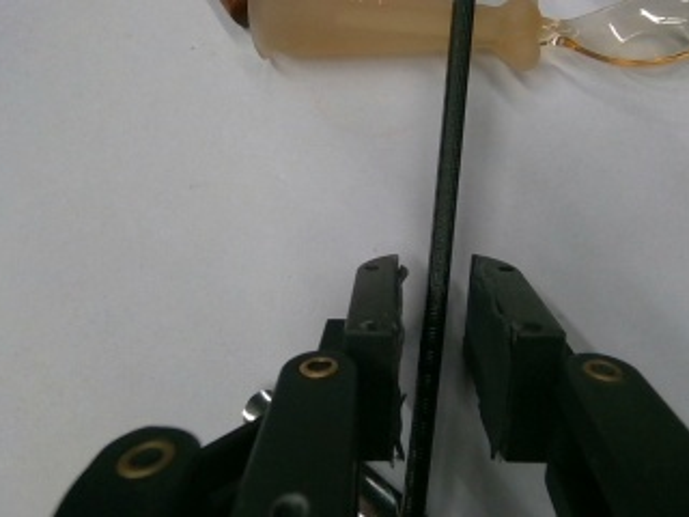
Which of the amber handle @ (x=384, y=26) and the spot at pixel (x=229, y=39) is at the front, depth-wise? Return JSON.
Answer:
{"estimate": "amber handle @ (x=384, y=26)"}
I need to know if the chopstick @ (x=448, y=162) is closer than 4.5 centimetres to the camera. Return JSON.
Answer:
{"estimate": false}
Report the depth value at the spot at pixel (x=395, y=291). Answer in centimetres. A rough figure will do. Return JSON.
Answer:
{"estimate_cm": 8}
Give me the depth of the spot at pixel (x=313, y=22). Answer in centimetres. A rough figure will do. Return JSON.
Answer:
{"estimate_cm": 13}
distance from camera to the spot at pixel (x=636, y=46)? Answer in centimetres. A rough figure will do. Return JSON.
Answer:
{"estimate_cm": 12}
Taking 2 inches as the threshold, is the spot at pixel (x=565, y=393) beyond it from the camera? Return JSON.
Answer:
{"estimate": true}
